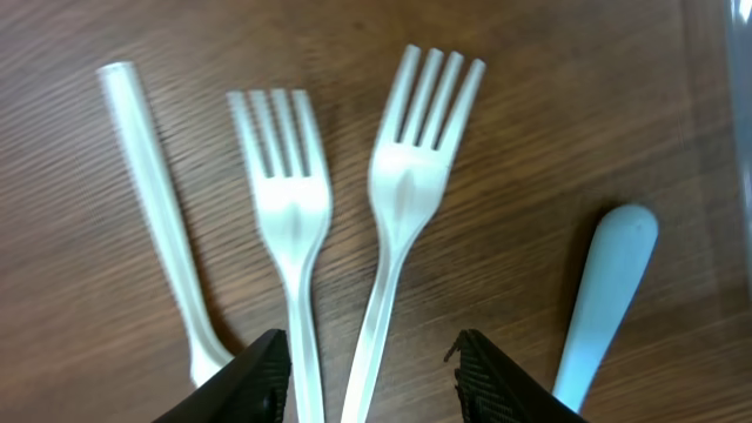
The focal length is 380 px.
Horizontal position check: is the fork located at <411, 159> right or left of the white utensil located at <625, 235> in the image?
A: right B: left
B
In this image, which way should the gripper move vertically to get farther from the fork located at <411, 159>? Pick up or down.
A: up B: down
B
